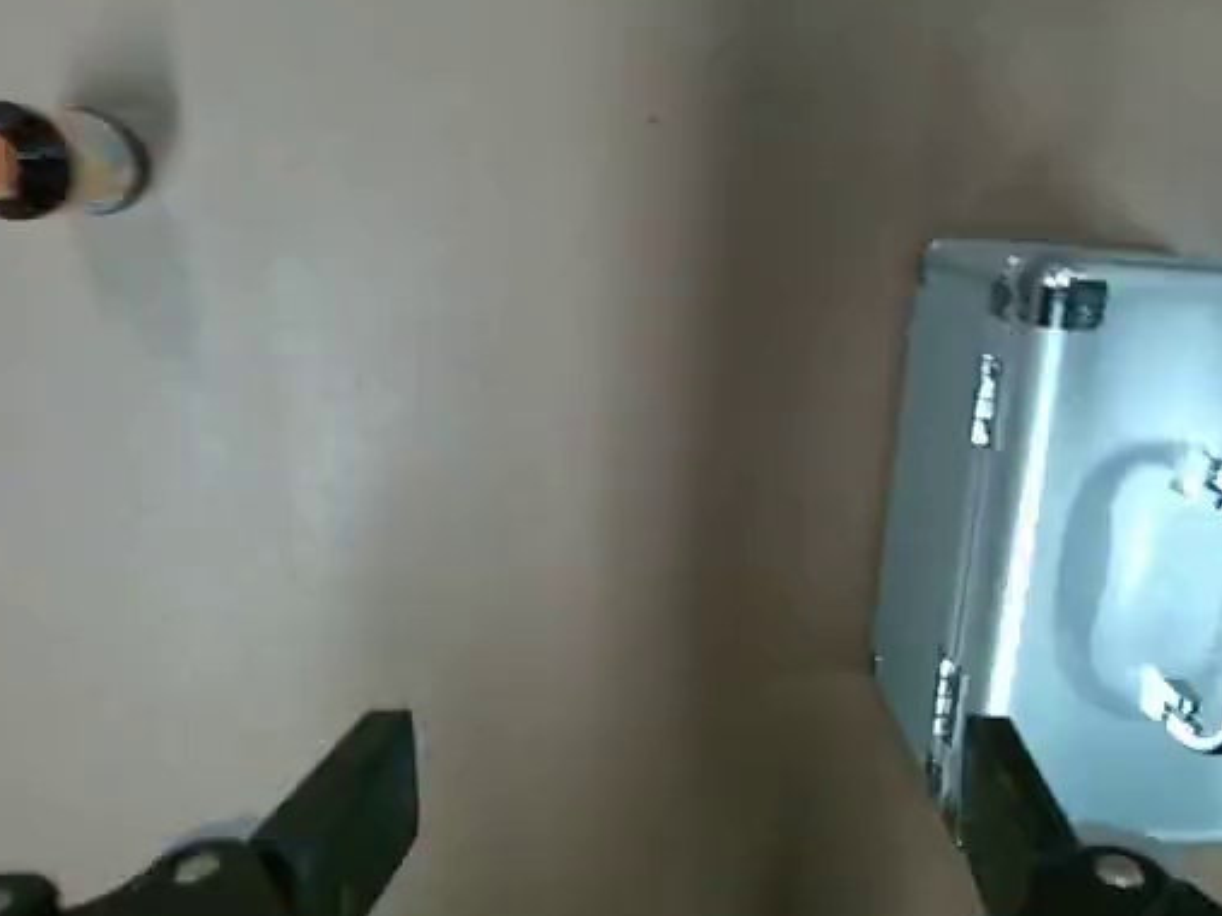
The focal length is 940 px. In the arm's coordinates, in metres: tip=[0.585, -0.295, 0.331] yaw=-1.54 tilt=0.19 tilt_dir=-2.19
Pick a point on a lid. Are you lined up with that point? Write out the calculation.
Lid: pixel (1199, 536)
Spot straight below the gripper: (640, 371)
Error right in the image: about 0.213 m
Error up in the image: about -0.044 m
Image right, in the arm's axes = (cos(yaw), sin(yaw)) = (cos(-1.54), sin(-1.54)) = (0.031, -1.000)
Image up, in the arm's axes = (-sin(yaw), cos(yaw)) = (1.000, 0.031)
Move = error right * image right + error up * image up = 0.213 * (0.031, -1.000) + (-0.044) * (1.000, 0.031) = (-0.037, -0.214) m
New position = tip + move = (0.585, -0.295) + (-0.037, -0.214) = (0.548, -0.509) m
Distance to move = sqrt((-0.037)^2 + (-0.214)^2) = 0.217 m
Lined up (within 0.02 m)? 0.217 >= 0.02, so no
